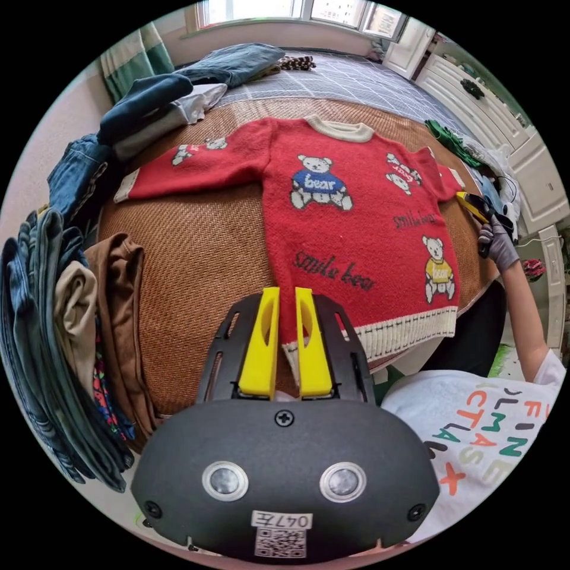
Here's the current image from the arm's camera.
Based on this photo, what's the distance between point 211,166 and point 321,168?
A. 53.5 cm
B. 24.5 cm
B
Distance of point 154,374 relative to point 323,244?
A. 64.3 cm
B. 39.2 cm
B
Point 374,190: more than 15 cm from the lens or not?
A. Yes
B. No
A
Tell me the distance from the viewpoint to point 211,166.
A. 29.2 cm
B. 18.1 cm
A
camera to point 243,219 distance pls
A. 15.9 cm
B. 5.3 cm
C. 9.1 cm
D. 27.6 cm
D
